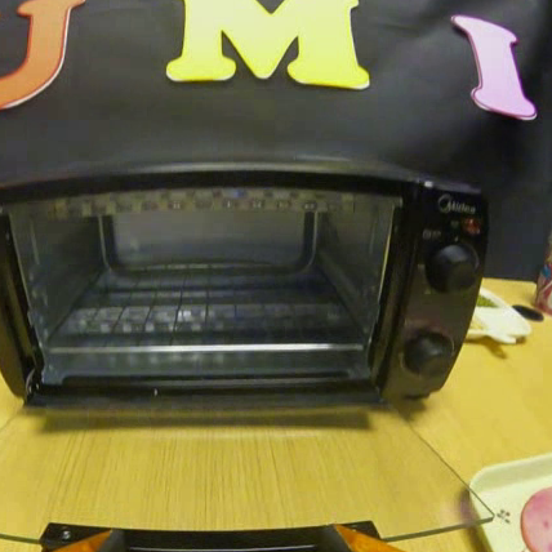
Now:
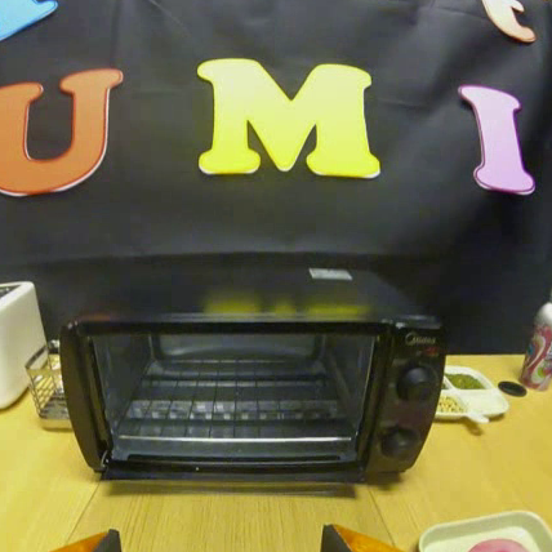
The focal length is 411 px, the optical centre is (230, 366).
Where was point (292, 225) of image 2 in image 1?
[270, 133]
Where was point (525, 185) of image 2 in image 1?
[526, 110]
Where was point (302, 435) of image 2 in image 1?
[296, 344]
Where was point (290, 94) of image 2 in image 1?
[270, 8]
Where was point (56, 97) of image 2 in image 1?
[12, 21]
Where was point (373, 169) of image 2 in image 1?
[362, 80]
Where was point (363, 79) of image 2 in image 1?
[349, 0]
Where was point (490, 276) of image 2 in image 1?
[490, 202]
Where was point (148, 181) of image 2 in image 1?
[109, 92]
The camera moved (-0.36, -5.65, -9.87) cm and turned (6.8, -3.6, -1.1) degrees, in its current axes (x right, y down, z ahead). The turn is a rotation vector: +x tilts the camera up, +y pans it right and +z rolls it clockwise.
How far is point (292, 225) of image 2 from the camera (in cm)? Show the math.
Match in image 1: (270, 133)
Lens distortion: too large to triangulate
Depth ≈ 66.9 cm
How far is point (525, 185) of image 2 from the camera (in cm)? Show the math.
Match in image 1: (526, 110)
Lens distortion: too large to triangulate
Depth ≈ 60.8 cm
